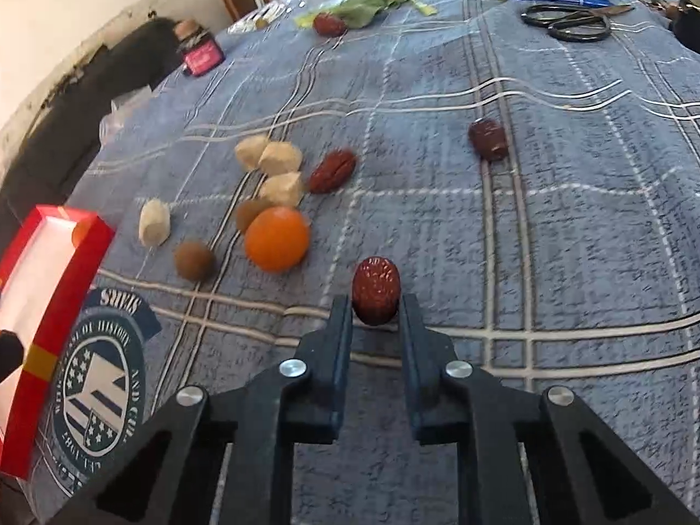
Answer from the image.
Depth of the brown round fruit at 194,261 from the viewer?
16.1 centimeters

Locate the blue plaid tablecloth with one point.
567,245

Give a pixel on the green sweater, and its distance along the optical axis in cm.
not visible

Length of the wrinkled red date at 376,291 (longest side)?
2.6 centimeters

